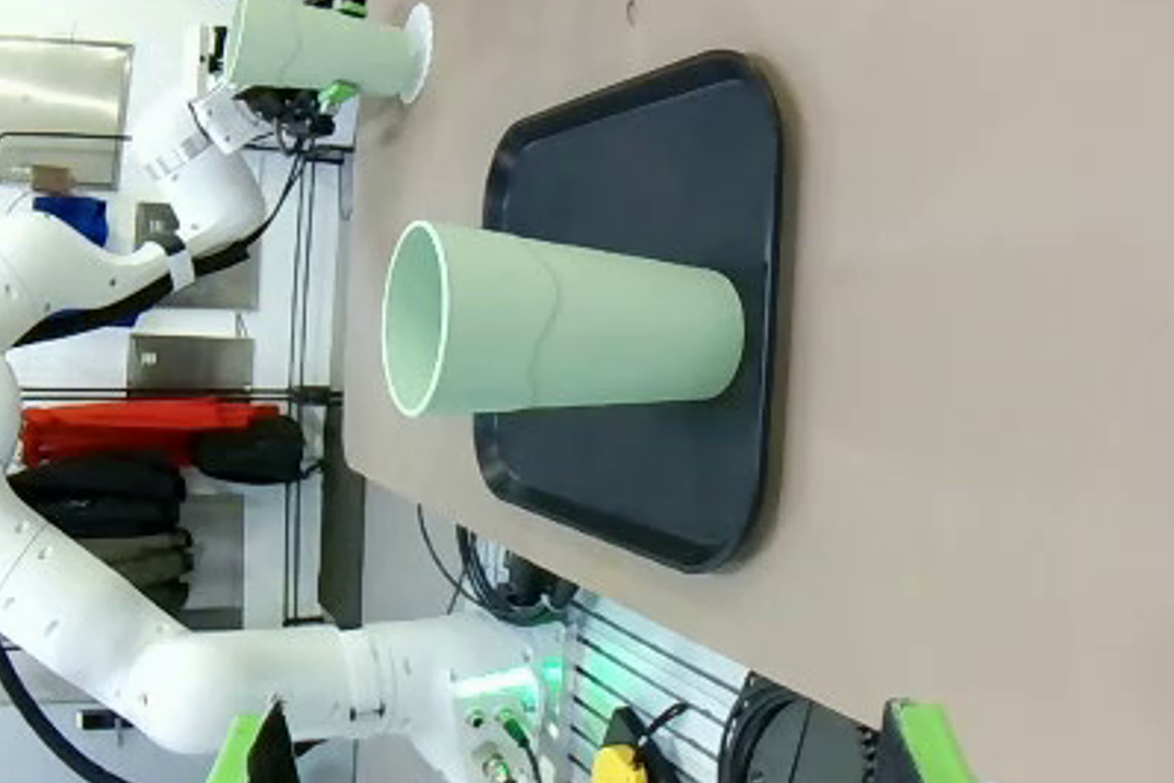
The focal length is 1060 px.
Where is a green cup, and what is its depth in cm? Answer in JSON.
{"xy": [501, 322], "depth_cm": 44.2}
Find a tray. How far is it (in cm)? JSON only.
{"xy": [657, 166], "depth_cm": 57.8}
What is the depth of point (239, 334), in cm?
420.7
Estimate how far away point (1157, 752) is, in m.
0.302
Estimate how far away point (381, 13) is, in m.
1.056
